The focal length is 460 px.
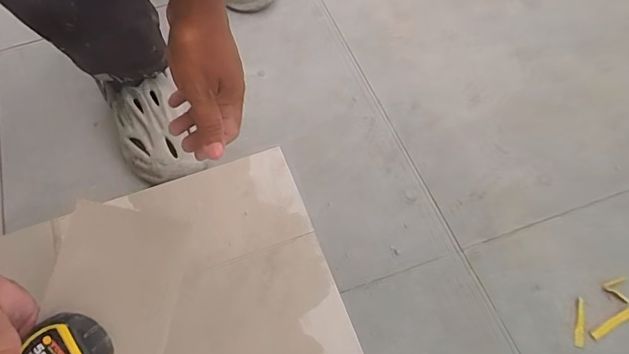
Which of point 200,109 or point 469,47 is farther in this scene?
point 469,47

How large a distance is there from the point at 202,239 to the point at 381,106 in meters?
0.371

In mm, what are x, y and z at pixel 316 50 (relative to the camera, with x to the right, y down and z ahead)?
(2, -220, 789)

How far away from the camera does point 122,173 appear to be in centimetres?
67.3

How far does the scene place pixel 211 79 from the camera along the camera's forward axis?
13.63 inches

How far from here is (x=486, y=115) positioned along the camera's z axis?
749 millimetres

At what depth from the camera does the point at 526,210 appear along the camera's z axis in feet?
2.226

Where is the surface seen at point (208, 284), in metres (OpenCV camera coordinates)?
(-0.121, 0.121, 0.510)

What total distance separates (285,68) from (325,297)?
40.6 cm

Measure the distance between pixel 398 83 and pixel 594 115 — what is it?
295 millimetres

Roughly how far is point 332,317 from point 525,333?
26.8cm

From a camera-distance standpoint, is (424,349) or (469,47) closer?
(424,349)

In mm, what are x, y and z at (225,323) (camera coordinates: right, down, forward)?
(-98, 159, 497)

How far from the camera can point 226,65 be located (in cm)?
34.9

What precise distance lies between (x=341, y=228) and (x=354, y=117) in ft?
0.603

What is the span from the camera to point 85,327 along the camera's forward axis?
0.359 metres

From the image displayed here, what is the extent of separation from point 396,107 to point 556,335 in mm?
371

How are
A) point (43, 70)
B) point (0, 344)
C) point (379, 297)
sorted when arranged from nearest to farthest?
point (0, 344) < point (379, 297) < point (43, 70)

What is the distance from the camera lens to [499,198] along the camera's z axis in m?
0.686

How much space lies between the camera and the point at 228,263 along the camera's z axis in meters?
0.524

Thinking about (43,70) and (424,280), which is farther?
(43,70)

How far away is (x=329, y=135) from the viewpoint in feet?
2.331

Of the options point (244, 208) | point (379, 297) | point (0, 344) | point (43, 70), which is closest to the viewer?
point (0, 344)
